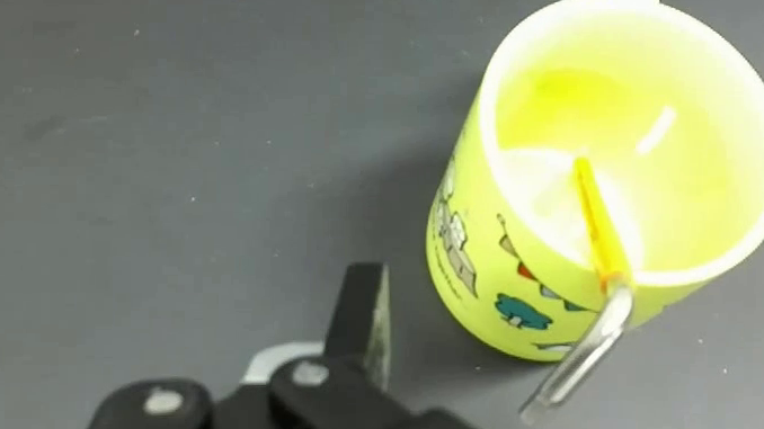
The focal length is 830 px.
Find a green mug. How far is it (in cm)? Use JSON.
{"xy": [489, 284], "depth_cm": 24.1}
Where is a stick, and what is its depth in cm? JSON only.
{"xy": [598, 229], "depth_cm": 20.7}
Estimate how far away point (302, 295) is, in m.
0.286
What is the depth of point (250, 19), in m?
0.324
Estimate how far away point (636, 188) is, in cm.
28.4
